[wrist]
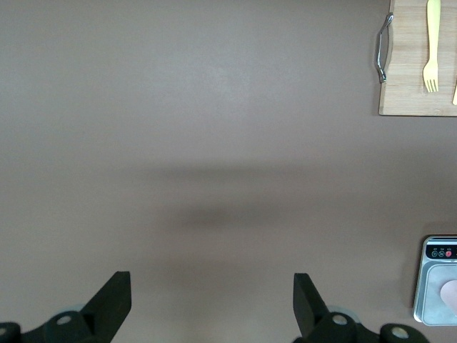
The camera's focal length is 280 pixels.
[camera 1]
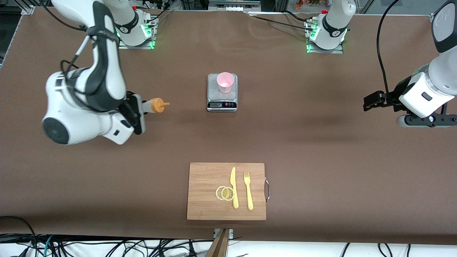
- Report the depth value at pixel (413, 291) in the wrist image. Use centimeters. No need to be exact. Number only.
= 61
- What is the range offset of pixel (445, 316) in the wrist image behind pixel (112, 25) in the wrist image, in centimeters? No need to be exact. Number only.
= 9
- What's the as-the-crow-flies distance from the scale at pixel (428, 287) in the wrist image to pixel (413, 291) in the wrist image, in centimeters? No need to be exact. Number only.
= 4
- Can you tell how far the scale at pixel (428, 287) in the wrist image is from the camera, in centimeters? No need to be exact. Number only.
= 57
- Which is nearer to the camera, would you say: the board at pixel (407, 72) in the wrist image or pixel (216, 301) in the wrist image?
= board at pixel (407, 72) in the wrist image
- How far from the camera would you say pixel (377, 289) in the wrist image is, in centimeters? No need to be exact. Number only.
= 61
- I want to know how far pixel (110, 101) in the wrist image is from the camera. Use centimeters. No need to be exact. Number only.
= 52
